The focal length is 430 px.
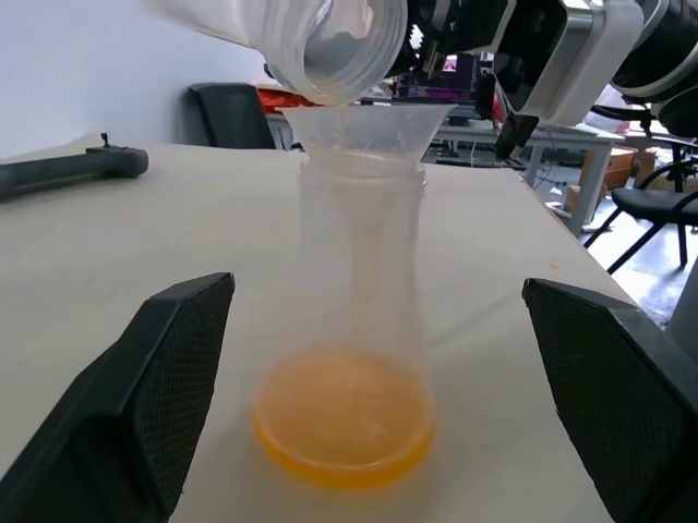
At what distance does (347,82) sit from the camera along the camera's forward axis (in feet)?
0.61

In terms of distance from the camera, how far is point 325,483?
17.9cm

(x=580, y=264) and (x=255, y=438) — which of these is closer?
(x=255, y=438)

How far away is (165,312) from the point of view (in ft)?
0.23

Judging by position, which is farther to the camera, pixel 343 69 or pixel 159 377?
pixel 343 69

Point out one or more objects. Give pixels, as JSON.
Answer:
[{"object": "funnel", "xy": [366, 130]}]

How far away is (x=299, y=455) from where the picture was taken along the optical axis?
0.18 meters

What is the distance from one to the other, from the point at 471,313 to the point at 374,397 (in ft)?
0.38

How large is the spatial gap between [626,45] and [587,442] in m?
0.14

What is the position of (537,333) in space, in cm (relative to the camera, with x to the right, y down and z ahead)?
(4.3, 1.7, 9.7)

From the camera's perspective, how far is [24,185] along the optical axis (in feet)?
1.65

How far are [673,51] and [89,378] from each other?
34.0 cm

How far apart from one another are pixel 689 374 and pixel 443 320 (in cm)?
23.7

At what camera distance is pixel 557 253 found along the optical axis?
0.42 metres

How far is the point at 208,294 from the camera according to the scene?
0.09m

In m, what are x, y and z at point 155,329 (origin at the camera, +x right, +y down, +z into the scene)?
(-0.030, 0.011, 0.067)

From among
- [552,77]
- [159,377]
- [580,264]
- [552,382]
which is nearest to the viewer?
[159,377]

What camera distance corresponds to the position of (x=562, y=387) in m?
0.08
